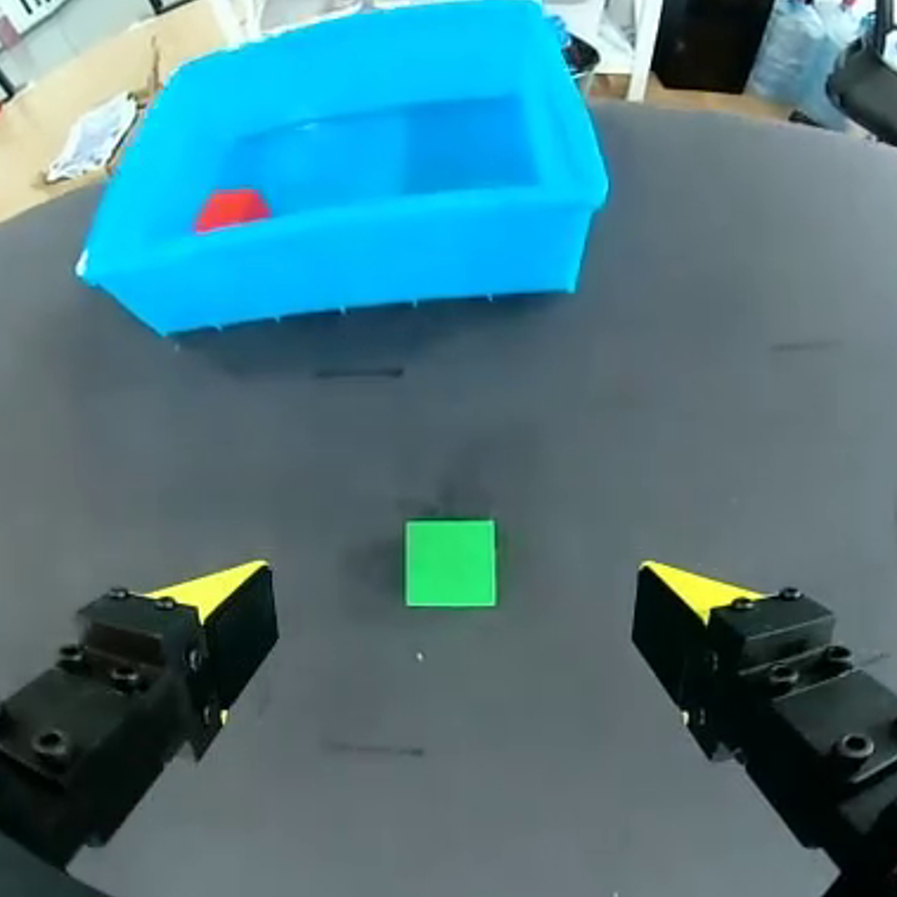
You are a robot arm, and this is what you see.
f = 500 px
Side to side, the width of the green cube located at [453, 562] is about 3.1 centimetres.
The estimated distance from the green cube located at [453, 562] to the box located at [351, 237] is 12.0 centimetres.
